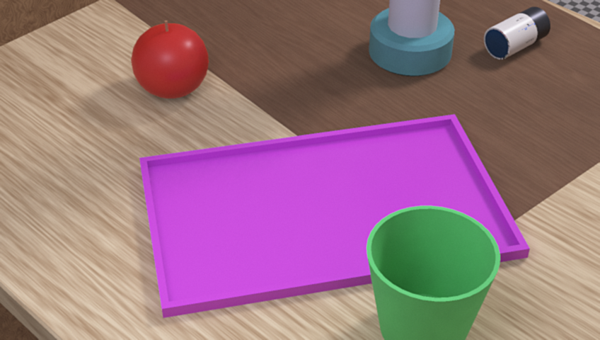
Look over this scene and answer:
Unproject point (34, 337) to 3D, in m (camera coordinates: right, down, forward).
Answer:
(-0.393, 0.248, 1.432)

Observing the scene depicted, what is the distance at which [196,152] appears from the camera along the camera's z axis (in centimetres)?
82.4

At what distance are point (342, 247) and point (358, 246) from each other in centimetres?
1.2

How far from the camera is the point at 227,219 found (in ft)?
2.535

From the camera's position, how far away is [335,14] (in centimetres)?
101.1

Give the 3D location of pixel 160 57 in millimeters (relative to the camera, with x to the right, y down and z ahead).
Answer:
(-123, -99, 855)

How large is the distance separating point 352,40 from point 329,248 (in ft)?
0.975

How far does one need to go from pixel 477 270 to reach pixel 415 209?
0.198 feet

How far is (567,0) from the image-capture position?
9.306 feet

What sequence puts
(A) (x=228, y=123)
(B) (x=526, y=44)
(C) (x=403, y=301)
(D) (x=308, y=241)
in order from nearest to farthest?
(C) (x=403, y=301) → (D) (x=308, y=241) → (A) (x=228, y=123) → (B) (x=526, y=44)

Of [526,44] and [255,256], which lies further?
[526,44]

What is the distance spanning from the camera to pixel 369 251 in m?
0.643

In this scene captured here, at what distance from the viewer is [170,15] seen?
1009mm

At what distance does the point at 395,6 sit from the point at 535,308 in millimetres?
332

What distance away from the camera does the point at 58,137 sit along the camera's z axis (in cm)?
85.7

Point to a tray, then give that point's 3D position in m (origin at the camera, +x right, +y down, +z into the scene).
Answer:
(304, 209), at (0.004, 0.032, 0.781)

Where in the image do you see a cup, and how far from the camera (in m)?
(431, 269), 0.700 m

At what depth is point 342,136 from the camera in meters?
0.845

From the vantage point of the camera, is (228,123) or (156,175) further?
(228,123)
